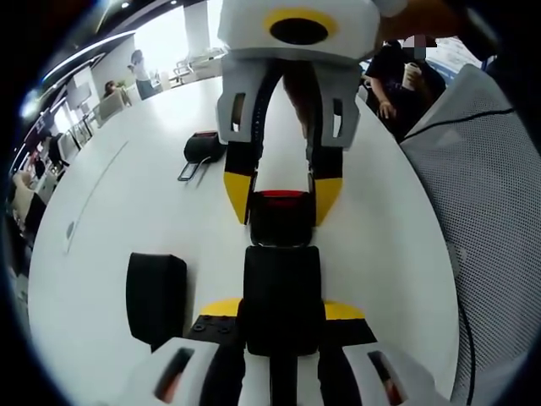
1. I'm wondering how far point (163, 250) is from point (385, 95). Report lengths in meters. Round it.
1.04 m
2. how far away is point (371, 277) from point (146, 216)
Report lengths in meters. Round it.
0.24 m
3. Tell me the depth offset from point (151, 268) to point (163, 250). Report lengths in meters. Round it.
0.04 m
4. What distance is point (385, 95) from the camera at, in meters? Round it.
0.63 m
5. Is the gap between the camera and point (146, 216) smaller than 0.1 m? (Y/N)
N
